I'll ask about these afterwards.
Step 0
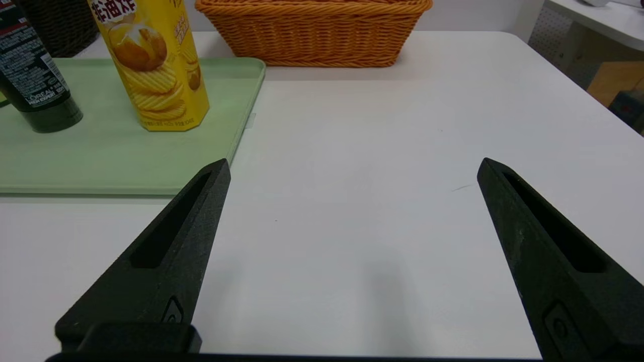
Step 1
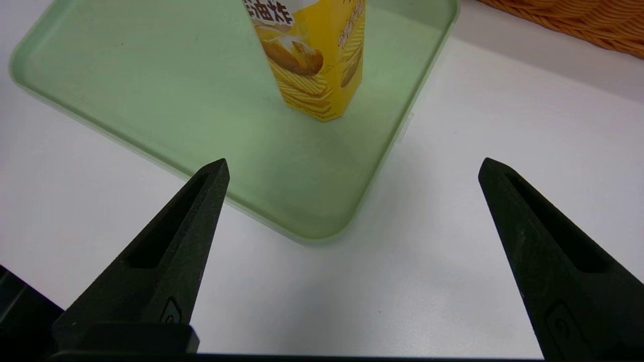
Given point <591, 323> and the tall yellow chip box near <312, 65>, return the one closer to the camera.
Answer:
Point <591, 323>, it seems.
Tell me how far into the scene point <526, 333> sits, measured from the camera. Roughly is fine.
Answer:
23 centimetres from the camera.
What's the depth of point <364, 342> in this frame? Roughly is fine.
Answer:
Close to 24 centimetres.
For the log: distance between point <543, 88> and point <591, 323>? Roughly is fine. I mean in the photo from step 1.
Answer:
Around 27 centimetres, point to point.
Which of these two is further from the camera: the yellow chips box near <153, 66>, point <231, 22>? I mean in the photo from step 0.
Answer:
Point <231, 22>.
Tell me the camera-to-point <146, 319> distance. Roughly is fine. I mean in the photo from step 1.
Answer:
6 centimetres from the camera.
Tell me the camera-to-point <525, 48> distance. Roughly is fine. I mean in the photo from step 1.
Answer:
Close to 29 centimetres.
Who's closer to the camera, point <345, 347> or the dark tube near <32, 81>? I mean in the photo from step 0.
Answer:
That would be point <345, 347>.
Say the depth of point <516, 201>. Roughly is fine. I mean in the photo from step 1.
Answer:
About 9 centimetres from the camera.
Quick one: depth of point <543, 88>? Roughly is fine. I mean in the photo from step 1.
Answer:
Looks like 28 centimetres.
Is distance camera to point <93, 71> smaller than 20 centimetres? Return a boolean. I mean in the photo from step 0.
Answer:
false
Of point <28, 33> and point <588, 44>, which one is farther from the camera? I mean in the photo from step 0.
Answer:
Point <588, 44> is further away.
